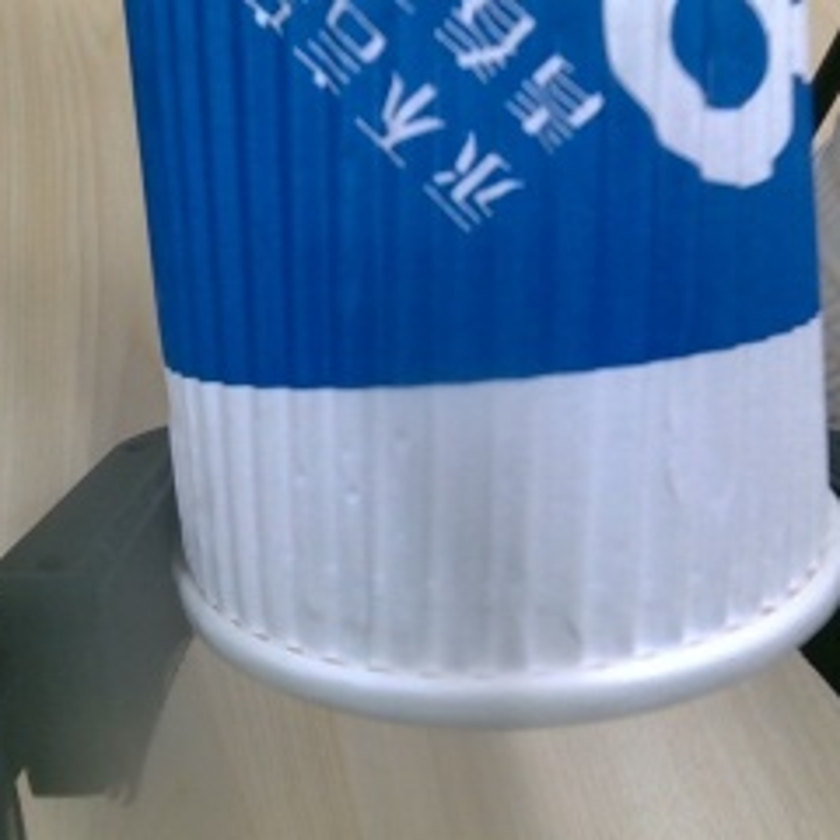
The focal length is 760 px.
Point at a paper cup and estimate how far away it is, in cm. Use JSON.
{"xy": [481, 236], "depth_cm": 5.5}
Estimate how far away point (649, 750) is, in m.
0.170
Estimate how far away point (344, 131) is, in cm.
5.5
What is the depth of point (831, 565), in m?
0.072
